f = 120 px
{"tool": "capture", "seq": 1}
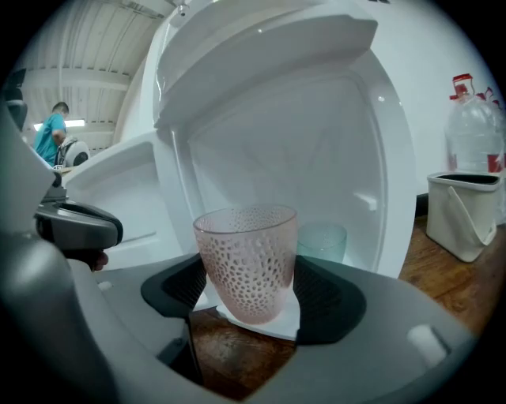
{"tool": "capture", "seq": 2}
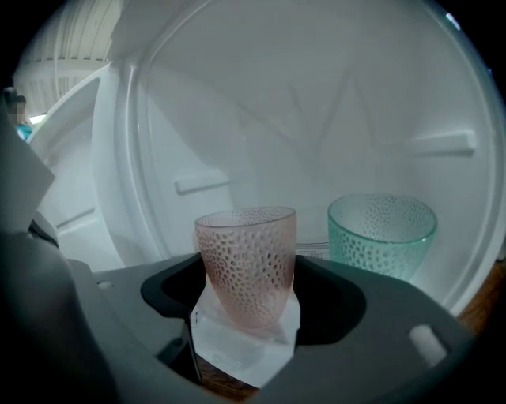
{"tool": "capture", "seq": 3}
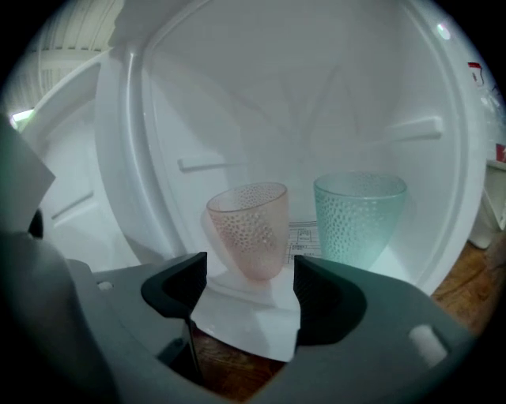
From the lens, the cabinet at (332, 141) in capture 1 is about 20.0 cm away.
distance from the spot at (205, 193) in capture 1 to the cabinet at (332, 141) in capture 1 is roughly 26.4 cm
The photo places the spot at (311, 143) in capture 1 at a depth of 22.7 cm.
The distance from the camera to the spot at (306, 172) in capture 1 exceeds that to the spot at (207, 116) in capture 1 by 11.2 cm.
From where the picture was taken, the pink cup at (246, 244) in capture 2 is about 5.4 cm away.
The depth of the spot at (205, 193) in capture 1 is 18.4 cm.
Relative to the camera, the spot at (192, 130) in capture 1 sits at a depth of 15.2 cm.
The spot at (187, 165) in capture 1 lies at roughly 16.9 cm from the camera.
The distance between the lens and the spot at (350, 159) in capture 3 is 15.4 cm.
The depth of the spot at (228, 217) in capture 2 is 10.2 cm.
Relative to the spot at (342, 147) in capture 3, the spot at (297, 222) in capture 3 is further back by 6.3 cm.
